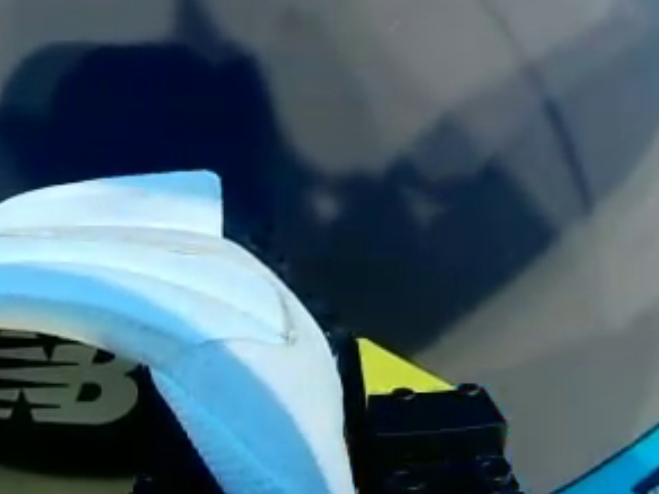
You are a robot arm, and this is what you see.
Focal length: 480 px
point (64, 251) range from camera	8.1 centimetres.
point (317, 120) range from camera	19.1 centimetres.
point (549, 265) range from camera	25.7 centimetres.
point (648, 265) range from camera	30.3 centimetres.
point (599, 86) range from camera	25.0 centimetres.
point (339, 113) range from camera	19.4 centimetres.
